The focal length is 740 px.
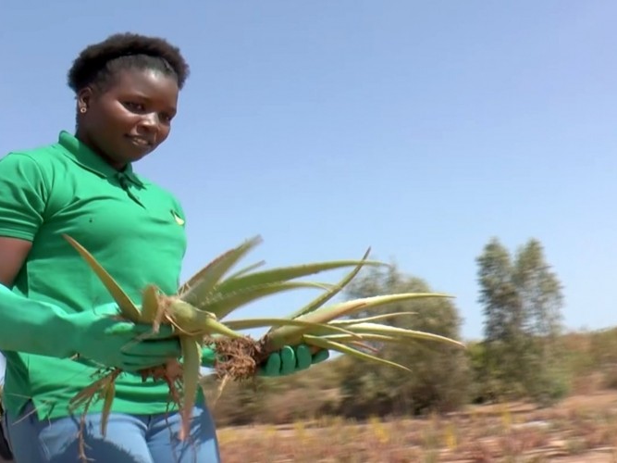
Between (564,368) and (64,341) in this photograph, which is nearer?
(64,341)

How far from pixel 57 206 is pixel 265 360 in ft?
1.82

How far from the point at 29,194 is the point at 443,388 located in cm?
1301

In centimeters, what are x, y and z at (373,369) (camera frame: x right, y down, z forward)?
(129, 276, 1465)

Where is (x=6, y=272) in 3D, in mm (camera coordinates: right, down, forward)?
(-607, 83, 1493)

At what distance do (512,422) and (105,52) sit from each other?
975 centimetres

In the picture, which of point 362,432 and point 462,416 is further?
point 462,416

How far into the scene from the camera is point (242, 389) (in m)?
14.8

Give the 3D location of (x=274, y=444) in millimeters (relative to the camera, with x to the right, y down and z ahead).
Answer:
(-412, 2571, 8887)

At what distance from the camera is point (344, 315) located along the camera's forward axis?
1.55 m

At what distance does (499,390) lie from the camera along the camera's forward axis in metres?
14.3

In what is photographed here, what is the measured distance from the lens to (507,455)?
6760 mm

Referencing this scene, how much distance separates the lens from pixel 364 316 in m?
1.93

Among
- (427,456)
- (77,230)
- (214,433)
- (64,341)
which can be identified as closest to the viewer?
(64,341)

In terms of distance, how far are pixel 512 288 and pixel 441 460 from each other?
24.9 feet

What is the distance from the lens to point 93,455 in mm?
1497

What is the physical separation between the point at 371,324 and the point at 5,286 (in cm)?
74

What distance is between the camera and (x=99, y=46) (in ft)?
6.19

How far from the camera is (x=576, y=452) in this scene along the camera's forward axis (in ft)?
22.9

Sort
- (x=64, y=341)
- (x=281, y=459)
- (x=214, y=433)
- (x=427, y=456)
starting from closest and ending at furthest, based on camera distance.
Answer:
(x=64, y=341) → (x=214, y=433) → (x=427, y=456) → (x=281, y=459)

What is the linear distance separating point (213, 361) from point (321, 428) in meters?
10.3

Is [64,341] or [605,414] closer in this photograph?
[64,341]

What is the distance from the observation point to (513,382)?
14.2 metres
